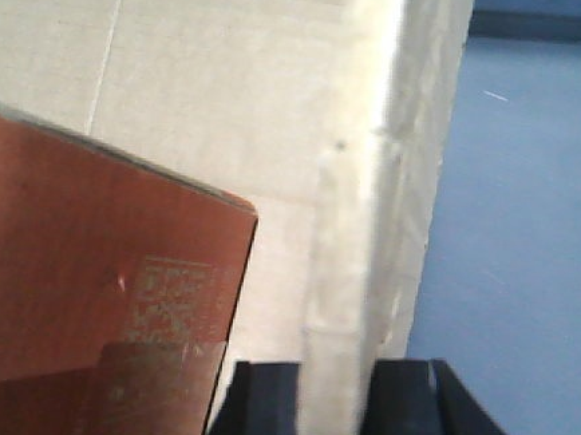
Operator: what depth is the carton at pixel (71, 291) at
(in centimetres) A rough figure will do. Number only.
Robot: 17
Operator: Say the depth of the spot at pixel (295, 178). (in centimetres) A rough figure will do. Number only.
Robot: 28
Operator: How far is the carton at pixel (71, 291) located from the spot at pixel (256, 185)? (in centimetres) A rough figure will do. Number only.
Robot: 13
Operator: farther from camera: the spot at pixel (189, 192) or the spot at pixel (70, 194)?
Robot: spot at pixel (189, 192)
Operator: Can you tell if the spot at pixel (256, 185) is closer to the camera than the spot at pixel (14, 333)? (Y/N)
Robot: N
